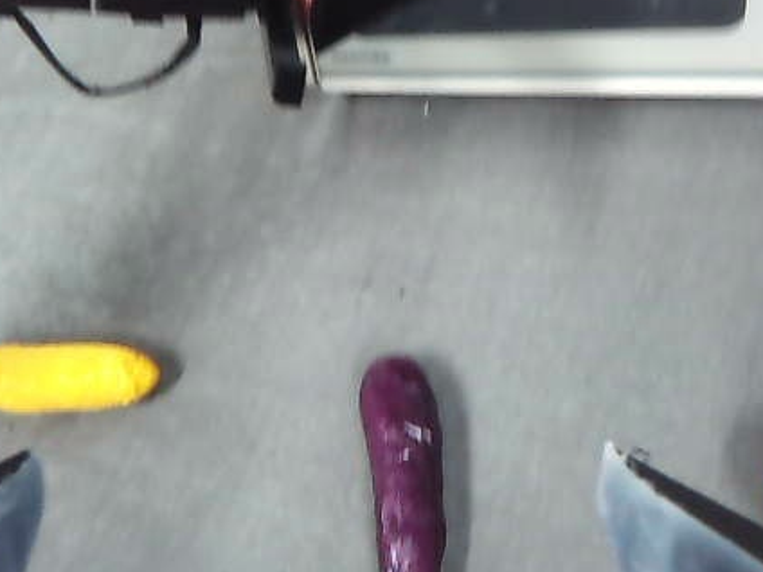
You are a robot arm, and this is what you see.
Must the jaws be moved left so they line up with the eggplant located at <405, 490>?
No
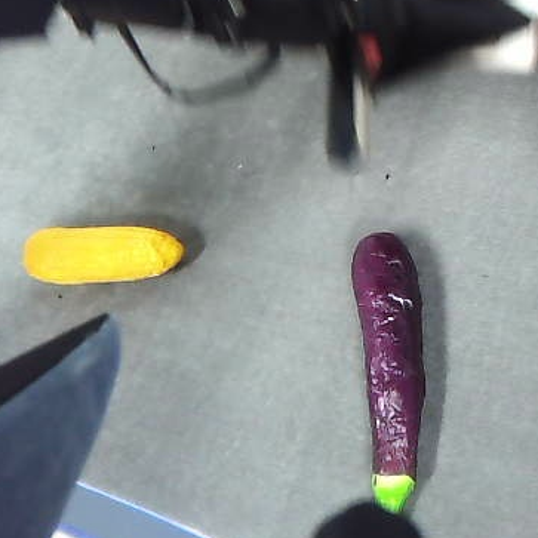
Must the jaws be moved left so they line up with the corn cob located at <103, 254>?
Yes
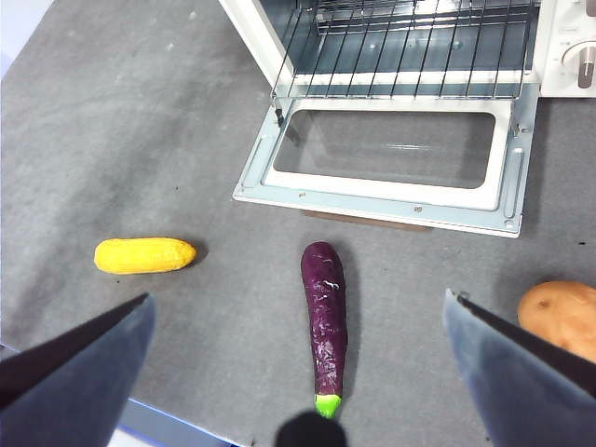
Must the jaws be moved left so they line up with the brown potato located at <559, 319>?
No
